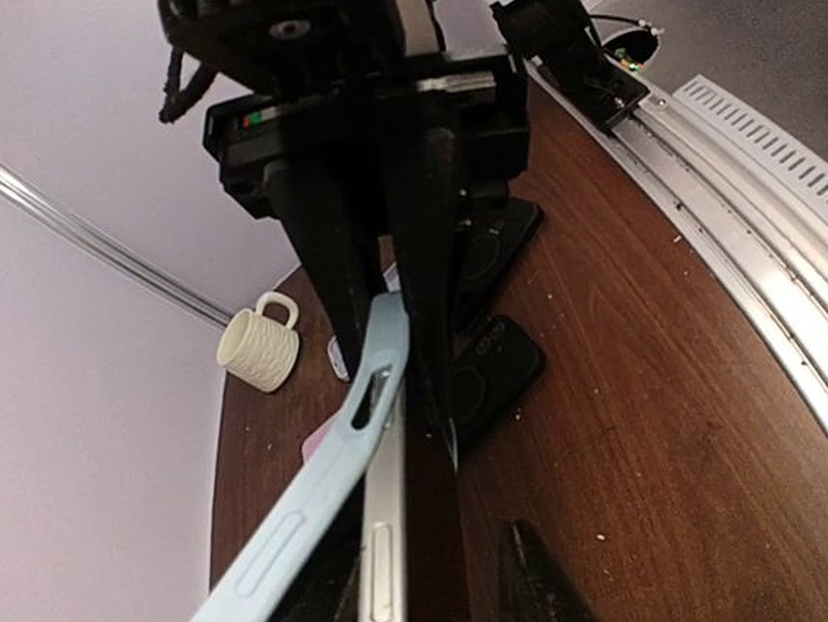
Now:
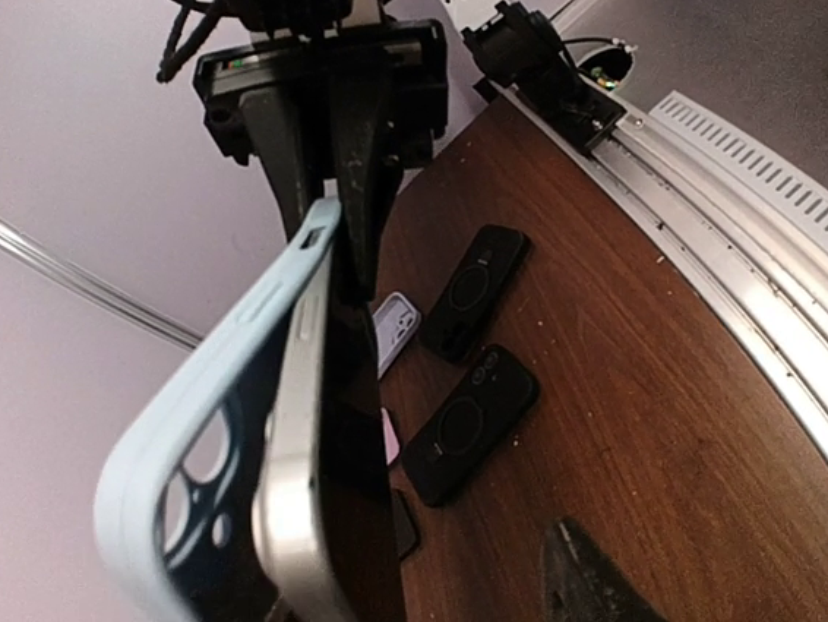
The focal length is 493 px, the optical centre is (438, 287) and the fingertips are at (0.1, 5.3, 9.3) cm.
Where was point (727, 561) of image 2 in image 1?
[731, 550]
